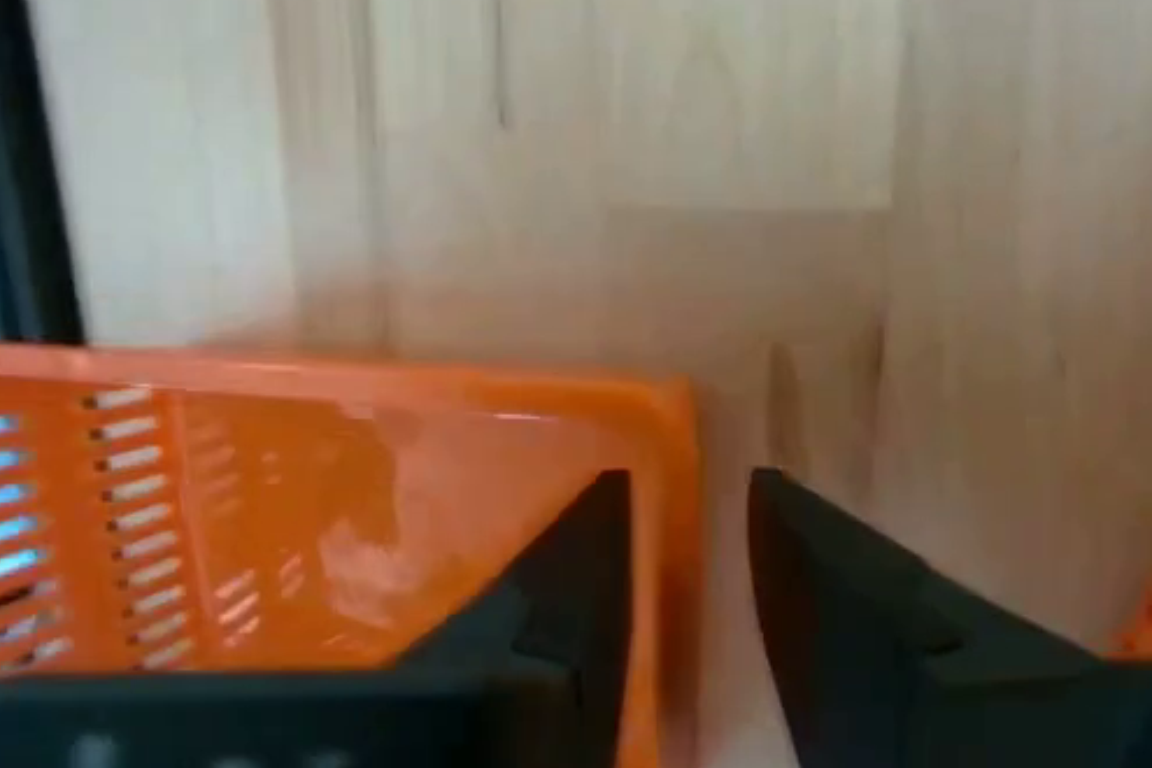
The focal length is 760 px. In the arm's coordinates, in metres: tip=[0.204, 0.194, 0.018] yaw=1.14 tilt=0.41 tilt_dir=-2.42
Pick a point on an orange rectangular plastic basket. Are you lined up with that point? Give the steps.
Orange rectangular plastic basket: pixel (180, 510)
Going straight down, the gripper lands at: (748, 455)
Offset right in the image: about -0.134 m
Offset up in the image: about -0.026 m
Image right, in the arm's axes = (cos(yaw), sin(yaw)) = (cos(1.14), sin(1.14)) = (0.418, 0.909)
Image up, in the arm's axes = (-sin(yaw), cos(yaw)) = (-0.909, 0.418)
Move = offset right * image right + offset up * image up = -0.134 * (0.418, 0.909) + (-0.026) * (-0.909, 0.418) = (-0.032, -0.133) m
New position = tip + move = (0.204, 0.194) + (-0.032, -0.133) = (0.172, 0.061) m
Length of the move = sqrt((-0.032)^2 + (-0.133)^2) = 0.137 m
Lined up (within 0.02 m)? 0.137 >= 0.02, so no
